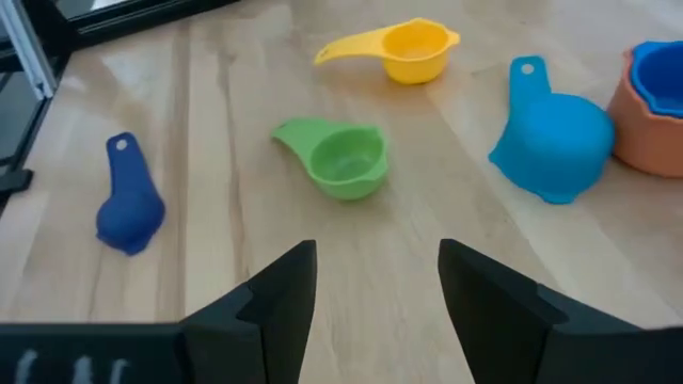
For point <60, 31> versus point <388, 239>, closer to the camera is point <388, 239>.
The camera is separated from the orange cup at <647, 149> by 0.223 m.
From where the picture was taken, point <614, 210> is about 0.227 m away.
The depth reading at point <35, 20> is 0.466 m.
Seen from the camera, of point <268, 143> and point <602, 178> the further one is point <268, 143>.
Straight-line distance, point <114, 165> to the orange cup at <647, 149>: 0.429 m.
